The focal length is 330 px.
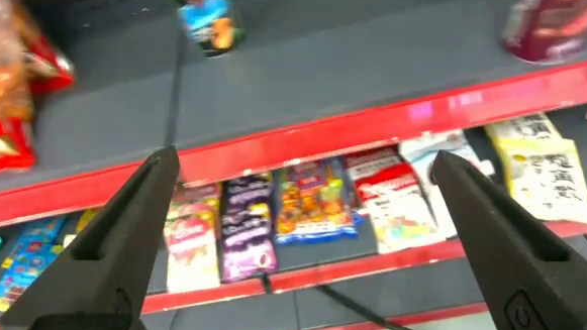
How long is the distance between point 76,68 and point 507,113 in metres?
0.562

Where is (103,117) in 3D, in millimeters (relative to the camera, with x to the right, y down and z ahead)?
(-229, -57, 392)

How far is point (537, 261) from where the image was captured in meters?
0.077

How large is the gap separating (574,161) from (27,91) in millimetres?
939

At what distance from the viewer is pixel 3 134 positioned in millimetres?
358

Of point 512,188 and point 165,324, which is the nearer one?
point 512,188

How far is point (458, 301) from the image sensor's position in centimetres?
93.4

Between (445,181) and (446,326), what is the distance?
104.1cm

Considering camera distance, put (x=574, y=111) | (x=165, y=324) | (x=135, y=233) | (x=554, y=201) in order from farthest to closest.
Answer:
1. (x=165, y=324)
2. (x=574, y=111)
3. (x=554, y=201)
4. (x=135, y=233)

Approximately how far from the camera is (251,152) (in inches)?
13.22

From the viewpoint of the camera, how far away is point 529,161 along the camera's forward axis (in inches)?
26.87

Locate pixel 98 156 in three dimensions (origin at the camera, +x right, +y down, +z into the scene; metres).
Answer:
(-0.209, -0.008, 0.348)

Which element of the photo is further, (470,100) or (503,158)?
(503,158)

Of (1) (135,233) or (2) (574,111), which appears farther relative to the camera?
(2) (574,111)

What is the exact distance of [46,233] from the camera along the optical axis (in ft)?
2.808

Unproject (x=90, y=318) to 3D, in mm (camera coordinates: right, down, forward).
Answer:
(-39, 29, 61)

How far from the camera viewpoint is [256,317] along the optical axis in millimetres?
985

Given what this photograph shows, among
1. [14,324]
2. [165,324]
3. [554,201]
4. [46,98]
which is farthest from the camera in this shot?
[165,324]

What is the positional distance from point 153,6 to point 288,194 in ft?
1.393

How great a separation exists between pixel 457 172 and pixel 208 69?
1.173ft

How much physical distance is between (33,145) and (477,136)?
81.9cm

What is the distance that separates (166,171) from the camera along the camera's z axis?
0.111m

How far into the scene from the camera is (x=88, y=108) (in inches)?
16.19
